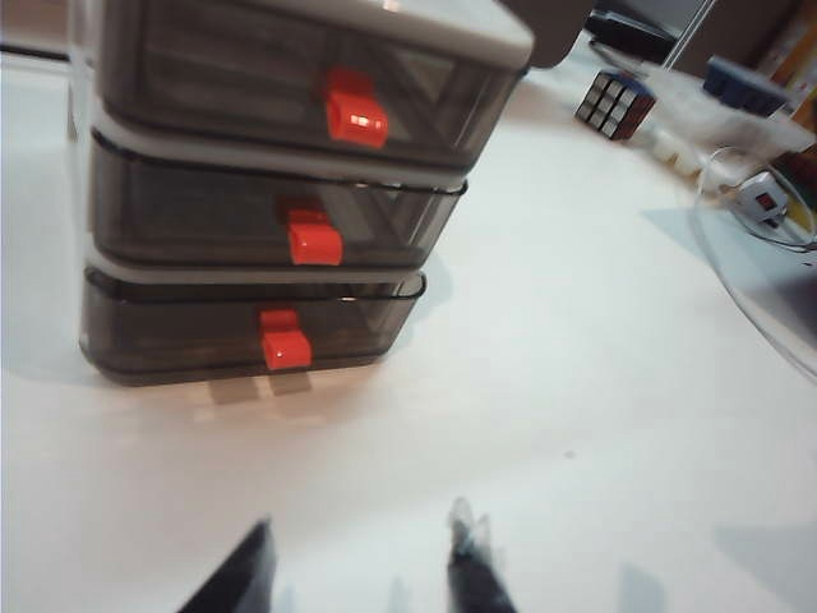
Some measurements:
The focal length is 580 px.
end effector lateral offset to the drawer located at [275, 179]: Left: 1.6 inches.
the drawer depth (from camera): 7.6 inches.
gripper line to the drawer, vertical (wrist cam): Up: 0.9 inches.
